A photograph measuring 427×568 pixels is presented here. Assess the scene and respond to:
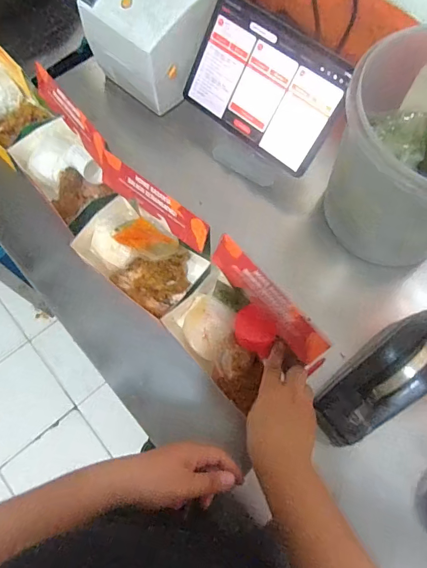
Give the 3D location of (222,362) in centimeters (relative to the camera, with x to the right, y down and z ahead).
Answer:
(1.2, 10.3, 52.5)

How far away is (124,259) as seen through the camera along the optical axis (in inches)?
23.62

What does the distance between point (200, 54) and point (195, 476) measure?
2.010ft

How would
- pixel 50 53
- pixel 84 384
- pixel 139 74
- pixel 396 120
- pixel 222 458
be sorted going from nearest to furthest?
pixel 222 458
pixel 396 120
pixel 139 74
pixel 50 53
pixel 84 384

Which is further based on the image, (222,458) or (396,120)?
(396,120)

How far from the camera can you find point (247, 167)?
2.264 feet

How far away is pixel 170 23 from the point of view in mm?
596

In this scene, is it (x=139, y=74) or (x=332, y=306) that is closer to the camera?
(x=139, y=74)

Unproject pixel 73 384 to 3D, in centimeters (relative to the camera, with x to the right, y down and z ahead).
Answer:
(-49.1, 35.3, 139.3)

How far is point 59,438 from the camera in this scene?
1325 millimetres

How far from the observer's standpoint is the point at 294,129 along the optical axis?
0.594 meters

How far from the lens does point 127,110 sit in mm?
762

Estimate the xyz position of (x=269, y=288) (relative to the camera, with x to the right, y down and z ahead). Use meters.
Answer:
(0.063, 0.005, 0.447)

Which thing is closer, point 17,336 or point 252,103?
point 252,103

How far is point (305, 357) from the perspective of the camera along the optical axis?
443 mm

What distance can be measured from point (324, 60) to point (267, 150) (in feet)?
0.469

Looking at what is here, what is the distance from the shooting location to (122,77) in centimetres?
69.8

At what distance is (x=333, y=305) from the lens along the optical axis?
0.852 metres

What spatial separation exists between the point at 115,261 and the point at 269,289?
0.266 meters

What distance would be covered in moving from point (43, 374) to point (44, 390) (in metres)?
0.055

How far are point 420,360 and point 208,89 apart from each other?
0.514 meters

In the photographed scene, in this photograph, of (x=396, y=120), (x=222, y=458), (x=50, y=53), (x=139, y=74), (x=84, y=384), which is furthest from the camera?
(x=84, y=384)

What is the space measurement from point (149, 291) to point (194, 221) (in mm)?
155
